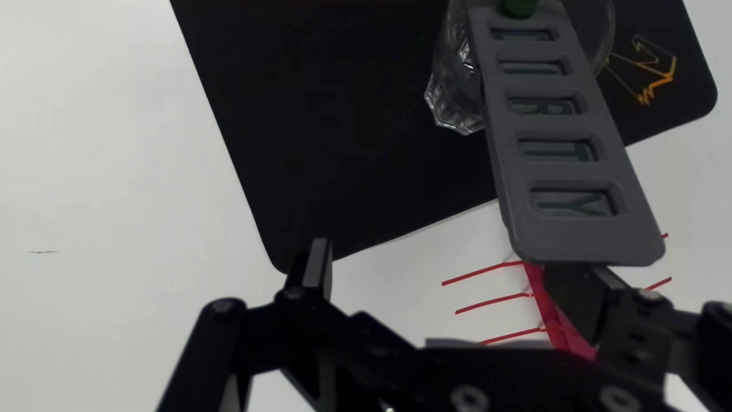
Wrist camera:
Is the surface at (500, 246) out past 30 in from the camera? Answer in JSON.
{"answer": false}
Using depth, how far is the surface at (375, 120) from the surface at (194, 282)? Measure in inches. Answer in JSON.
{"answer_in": 7.5}
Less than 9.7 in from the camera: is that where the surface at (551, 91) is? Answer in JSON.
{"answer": true}
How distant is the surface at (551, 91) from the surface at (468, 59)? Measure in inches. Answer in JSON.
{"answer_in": 1.8}
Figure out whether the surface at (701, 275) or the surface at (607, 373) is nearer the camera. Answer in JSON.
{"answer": "surface at (607, 373)"}
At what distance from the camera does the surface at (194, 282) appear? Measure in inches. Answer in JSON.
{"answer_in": 12.0}
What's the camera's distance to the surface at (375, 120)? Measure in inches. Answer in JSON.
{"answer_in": 12.0}
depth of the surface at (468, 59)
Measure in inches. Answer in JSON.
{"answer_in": 7.8}
